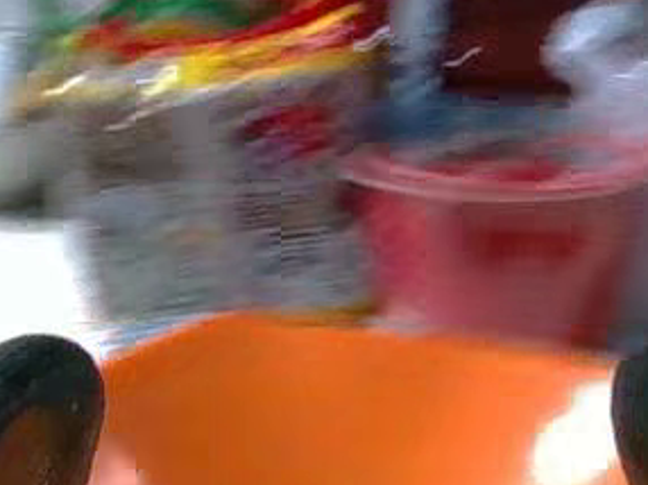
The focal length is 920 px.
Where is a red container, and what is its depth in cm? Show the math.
Location: (465, 232)
Edges: (362, 214), (632, 245)
Size in pixels = sqrt((632 - 362)^2 + (245 - 214)^2) = 272 px
Actual size: about 11.5 cm
Depth = focal length * actual size / size in pixels = 920 * 11.5 / 272 = 38.9 cm
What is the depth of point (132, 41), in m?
0.45
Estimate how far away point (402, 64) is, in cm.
47.5
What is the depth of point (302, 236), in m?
0.44
